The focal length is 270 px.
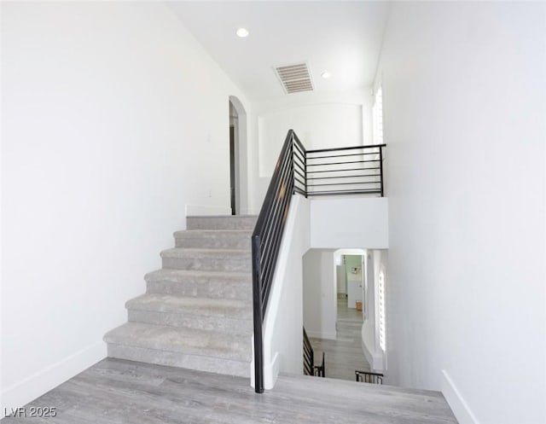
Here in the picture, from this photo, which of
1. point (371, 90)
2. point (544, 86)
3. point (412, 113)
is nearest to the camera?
point (544, 86)

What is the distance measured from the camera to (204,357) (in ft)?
6.23

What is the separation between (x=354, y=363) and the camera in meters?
6.46

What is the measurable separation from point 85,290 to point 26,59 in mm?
1620

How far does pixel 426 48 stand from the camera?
6.00 feet

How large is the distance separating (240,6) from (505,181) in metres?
3.48

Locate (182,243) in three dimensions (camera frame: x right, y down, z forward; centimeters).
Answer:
(-107, 38, 319)

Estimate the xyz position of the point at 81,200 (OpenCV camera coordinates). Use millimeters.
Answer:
(-1464, -85, 2051)

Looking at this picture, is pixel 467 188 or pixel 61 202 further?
pixel 61 202

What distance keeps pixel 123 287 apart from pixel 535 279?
2717 mm

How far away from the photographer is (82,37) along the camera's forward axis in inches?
83.5

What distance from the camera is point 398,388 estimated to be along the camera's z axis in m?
1.67

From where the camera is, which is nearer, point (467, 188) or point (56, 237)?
point (467, 188)

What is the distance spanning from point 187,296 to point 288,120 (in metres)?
4.43

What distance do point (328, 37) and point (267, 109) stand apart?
2.28 metres

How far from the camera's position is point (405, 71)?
2424 mm

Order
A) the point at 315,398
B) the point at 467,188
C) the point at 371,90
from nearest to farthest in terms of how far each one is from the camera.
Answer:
1. the point at 467,188
2. the point at 315,398
3. the point at 371,90

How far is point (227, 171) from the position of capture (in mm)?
4801

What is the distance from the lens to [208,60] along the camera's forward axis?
4254 mm

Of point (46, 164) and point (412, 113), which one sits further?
point (412, 113)

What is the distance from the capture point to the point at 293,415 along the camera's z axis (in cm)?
143

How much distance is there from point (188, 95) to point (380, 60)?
9.79 ft

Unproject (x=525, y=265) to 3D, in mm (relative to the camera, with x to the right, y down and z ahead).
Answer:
(844, 179, 895)
